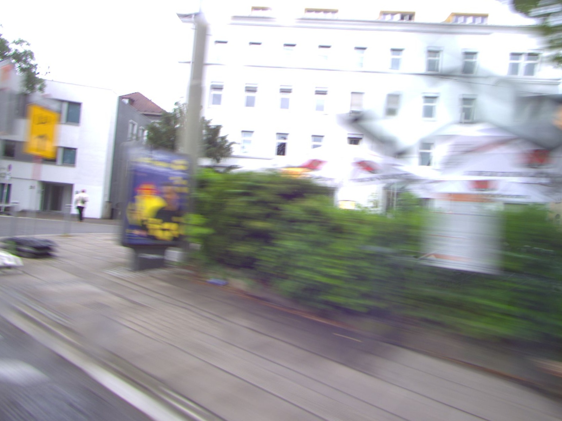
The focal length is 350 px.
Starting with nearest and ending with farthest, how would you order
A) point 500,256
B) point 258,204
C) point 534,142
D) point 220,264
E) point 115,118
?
point 534,142 → point 500,256 → point 258,204 → point 220,264 → point 115,118

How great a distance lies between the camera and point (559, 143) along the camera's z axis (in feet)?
9.90

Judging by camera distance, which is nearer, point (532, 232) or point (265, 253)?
point (532, 232)

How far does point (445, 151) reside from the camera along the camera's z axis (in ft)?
17.2

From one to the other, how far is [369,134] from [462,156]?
3709mm

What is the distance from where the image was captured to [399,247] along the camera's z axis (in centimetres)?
446

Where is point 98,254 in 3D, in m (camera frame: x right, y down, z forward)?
(-4.13, 0.97, 8.12)

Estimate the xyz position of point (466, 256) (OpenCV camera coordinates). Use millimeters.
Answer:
(2038, 485, 3679)

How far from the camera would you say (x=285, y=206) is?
5.22 metres

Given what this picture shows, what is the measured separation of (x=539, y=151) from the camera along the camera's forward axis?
337cm

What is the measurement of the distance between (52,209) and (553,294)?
119 feet

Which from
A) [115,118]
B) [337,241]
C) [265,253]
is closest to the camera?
[337,241]

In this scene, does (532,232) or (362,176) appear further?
(362,176)

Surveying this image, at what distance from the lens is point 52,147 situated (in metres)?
7.16

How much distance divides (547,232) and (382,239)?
1893 mm

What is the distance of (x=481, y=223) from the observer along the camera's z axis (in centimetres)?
361

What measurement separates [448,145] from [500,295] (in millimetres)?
2306

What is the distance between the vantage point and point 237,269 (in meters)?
6.09

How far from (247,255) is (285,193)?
1153 millimetres

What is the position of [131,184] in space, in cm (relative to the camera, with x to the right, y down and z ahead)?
(-262, -44, 629)

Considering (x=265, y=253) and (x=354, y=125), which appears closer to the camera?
(x=354, y=125)

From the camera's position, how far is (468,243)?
3.69 metres

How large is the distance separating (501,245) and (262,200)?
3.23 m
